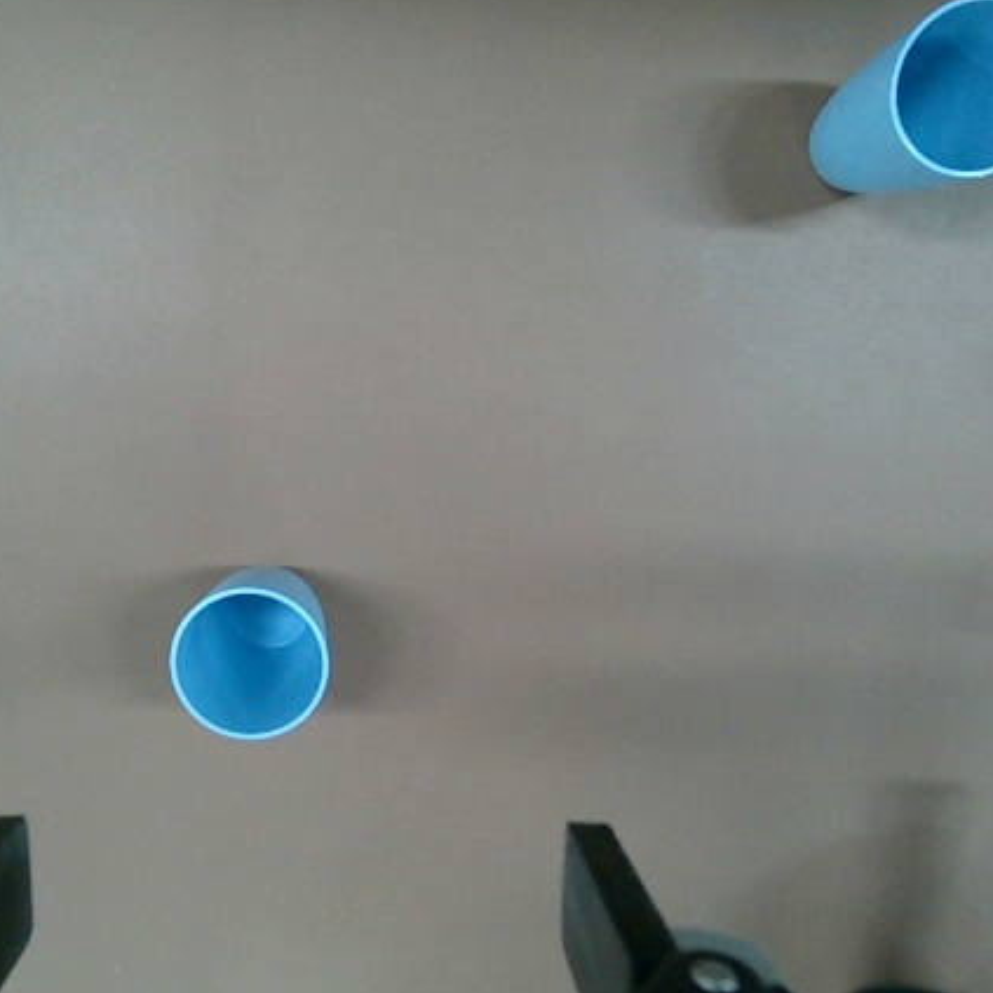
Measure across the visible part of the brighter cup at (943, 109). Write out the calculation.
Real size ~ 7.7 cm
Opposite edges: (892, 43), (992, 173)
Size in the image = sqrt((992 - 892)**2 + (173 - 43)**2) = 164 px
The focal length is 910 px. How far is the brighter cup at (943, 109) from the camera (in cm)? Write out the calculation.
Depth = focal length * real size / size in the image = 910 * 7.7 / 164 = 42.7 cm
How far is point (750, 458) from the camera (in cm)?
53.1
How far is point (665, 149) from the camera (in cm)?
50.4
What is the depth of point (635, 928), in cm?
11.6
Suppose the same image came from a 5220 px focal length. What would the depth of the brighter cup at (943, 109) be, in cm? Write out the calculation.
Depth = focal length * real size / size in the image = 5220 * 7.7 / 164 = 245.1 cm
